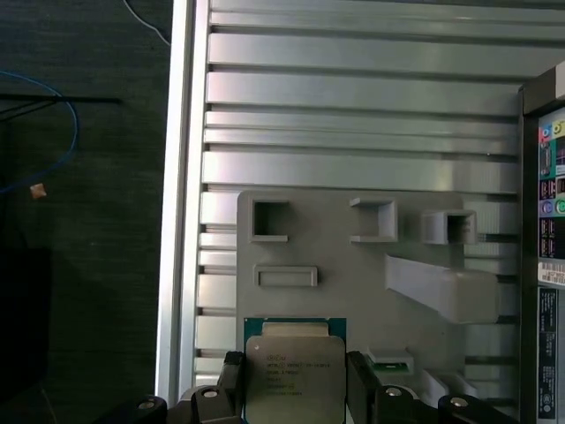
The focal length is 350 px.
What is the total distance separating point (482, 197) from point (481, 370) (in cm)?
16.9

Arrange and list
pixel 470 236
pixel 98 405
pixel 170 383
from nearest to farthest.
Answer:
pixel 470 236 → pixel 170 383 → pixel 98 405

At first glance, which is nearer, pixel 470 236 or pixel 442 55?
pixel 470 236

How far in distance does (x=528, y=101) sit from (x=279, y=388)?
0.342m

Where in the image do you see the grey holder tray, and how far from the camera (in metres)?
[352, 282], 0.331 metres

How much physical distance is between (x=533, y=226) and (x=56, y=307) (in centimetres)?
131.8

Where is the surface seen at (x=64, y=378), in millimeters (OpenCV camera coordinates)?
(-720, 535, 1139)

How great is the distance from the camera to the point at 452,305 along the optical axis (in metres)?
0.194

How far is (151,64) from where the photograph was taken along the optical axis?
117.8 centimetres

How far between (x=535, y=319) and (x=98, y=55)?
4.528 ft

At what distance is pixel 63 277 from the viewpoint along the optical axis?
1.152 m

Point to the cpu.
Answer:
[293, 374]

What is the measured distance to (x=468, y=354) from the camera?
33.6 centimetres

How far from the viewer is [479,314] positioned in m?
0.193

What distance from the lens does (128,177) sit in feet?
3.844

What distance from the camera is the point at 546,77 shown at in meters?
0.302

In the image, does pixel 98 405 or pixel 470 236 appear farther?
pixel 98 405

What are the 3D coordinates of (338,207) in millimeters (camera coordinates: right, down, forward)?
(53, -9, 334)

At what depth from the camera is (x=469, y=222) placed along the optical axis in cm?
30.0
